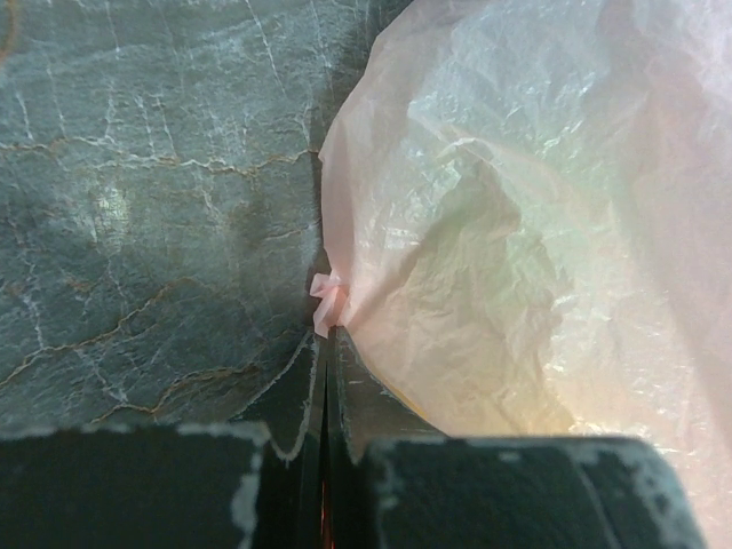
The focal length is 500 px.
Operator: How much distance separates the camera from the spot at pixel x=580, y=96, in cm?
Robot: 19.5cm
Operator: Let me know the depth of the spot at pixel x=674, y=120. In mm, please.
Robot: 215mm
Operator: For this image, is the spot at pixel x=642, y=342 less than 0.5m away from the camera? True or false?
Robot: true
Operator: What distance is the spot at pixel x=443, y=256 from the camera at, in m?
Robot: 0.167m
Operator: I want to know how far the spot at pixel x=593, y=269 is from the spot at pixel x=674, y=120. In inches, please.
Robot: 3.1in
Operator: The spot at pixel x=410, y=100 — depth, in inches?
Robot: 5.9in
